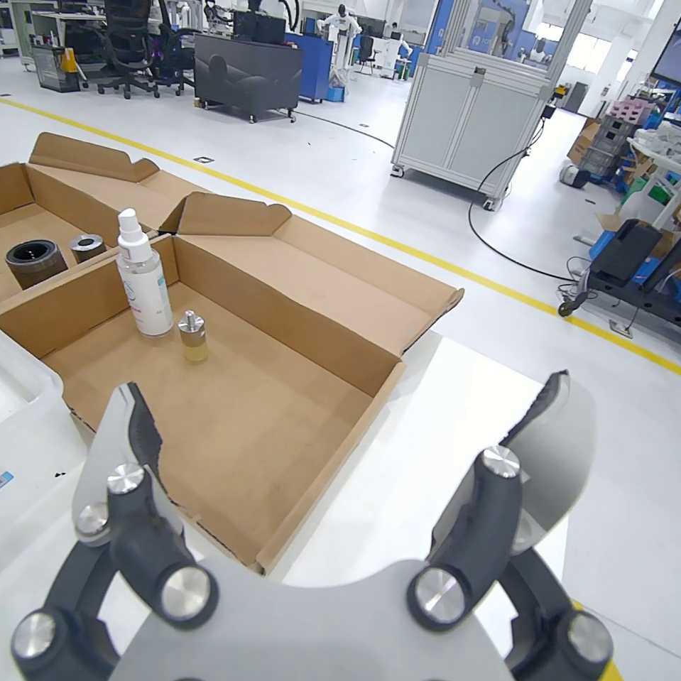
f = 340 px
I want to know how far the bottle is from the camera. (Unit: cm) Answer: 33.6 cm.
The bottle — how wide is it in reality, in cm? Answer: 4.1 cm.
Longest side of the bottle — how long, in cm? Answer: 13.9 cm.
